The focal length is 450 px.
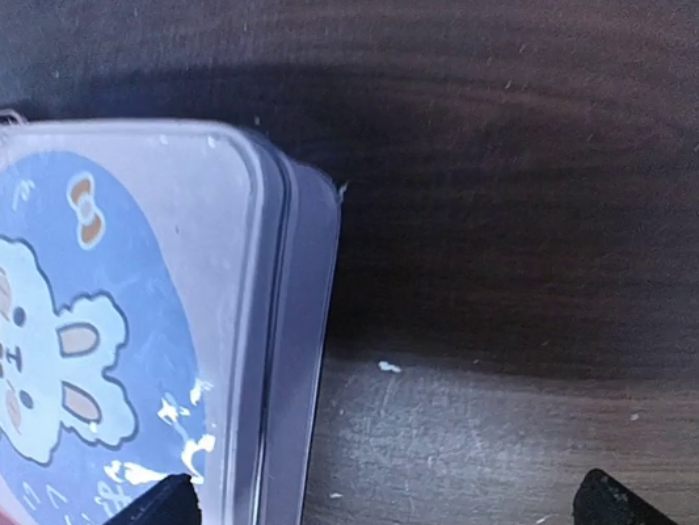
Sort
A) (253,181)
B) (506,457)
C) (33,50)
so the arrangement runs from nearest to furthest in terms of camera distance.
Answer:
(253,181) < (506,457) < (33,50)

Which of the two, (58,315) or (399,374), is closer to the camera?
(58,315)

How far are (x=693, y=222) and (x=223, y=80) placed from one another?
0.205 meters

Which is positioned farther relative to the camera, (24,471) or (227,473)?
(24,471)

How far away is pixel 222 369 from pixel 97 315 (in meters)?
0.048

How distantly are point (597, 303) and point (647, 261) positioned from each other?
26mm

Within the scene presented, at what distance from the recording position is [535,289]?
0.153 m

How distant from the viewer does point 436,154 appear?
160 millimetres

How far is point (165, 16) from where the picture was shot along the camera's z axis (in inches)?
7.49

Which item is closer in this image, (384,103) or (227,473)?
(227,473)

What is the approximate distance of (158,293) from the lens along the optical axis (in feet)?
0.383

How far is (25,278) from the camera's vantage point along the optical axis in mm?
134

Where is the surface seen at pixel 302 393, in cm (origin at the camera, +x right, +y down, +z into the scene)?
(-1.7, 4.7, 15.4)

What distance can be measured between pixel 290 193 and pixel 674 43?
0.165m

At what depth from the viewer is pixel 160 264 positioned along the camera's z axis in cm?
11.6

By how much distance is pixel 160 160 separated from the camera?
0.116m

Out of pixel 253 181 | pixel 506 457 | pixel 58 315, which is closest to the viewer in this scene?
pixel 253 181

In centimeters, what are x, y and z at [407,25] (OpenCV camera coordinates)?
(2.2, -9.5, 16.1)

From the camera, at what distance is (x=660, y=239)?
139mm

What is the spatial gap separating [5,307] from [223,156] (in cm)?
11.5

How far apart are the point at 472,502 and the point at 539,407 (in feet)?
0.162

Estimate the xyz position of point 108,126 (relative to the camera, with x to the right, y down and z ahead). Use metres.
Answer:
(-0.077, -0.043, 0.123)

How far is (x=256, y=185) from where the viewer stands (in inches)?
4.27
